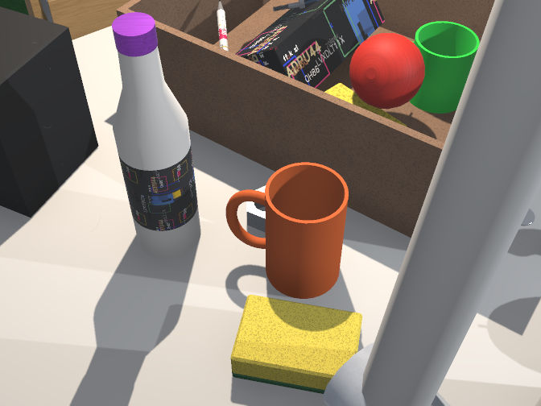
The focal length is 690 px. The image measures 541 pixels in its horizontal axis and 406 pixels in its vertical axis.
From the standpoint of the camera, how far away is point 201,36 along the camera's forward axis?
2.729ft

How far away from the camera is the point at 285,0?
3.050 ft

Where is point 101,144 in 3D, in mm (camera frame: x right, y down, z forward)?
(-182, -63, 742)

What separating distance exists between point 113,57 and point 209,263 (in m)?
0.344

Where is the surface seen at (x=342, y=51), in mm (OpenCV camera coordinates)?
(81, -170, 771)

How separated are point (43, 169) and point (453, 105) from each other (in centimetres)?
44.2

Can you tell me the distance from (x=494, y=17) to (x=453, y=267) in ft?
0.376

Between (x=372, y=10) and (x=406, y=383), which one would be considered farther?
(x=372, y=10)

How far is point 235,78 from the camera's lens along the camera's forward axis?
2.163ft

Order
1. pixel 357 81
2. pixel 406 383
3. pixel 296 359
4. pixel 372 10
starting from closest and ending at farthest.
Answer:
1. pixel 406 383
2. pixel 296 359
3. pixel 357 81
4. pixel 372 10

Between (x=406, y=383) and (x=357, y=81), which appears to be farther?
(x=357, y=81)

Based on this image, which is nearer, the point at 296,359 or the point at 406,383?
the point at 406,383

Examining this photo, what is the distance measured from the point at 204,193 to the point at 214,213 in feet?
0.096

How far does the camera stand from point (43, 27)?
2.053 feet

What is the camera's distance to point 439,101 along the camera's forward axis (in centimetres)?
76.0

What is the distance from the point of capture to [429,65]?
73.3 cm

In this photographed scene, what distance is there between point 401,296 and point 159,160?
0.265m

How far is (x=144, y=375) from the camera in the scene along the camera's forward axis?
0.559 meters

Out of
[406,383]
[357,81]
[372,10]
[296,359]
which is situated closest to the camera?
[406,383]

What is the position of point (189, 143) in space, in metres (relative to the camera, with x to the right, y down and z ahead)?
(-0.067, -0.049, 0.569)

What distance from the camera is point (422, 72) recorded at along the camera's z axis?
0.688 metres

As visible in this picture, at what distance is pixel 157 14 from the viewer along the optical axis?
0.745 metres

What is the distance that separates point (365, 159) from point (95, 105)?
33.5 cm
